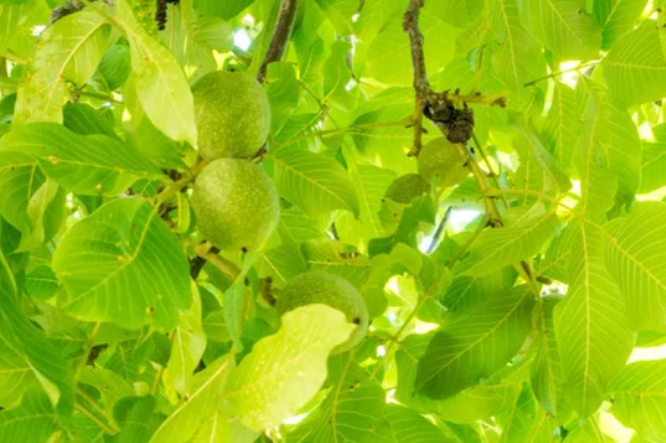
**Given the thin twig located at [418, 43] and the green leaf located at [590, 321], return the one closer to the camera.**
green leaf

**Given the spot at pixel [448, 373] and the spot at pixel [385, 145], return the one closer to the camera.**
spot at pixel [448, 373]

**How far does the green walnut fruit located at [327, 297] lie from the point of view of this shot? (in cm) Digits only.**
73.2

**dist the spot at pixel [34, 219] to the thin twig located at [418, 43]? (in cm) Digits only.**
31.7

**Compute the depth of the spot at pixel [524, 329] in camera coordinates. (in cm) Digits only.**
80.7

**Does the gap between the lens and the spot at pixel [34, 219] exceed 40 cm?**
Yep

**Distance between the green leaf located at [590, 321] and the green walnut fruit located at [327, 297] please
(in cm) Digits only.**
14.3

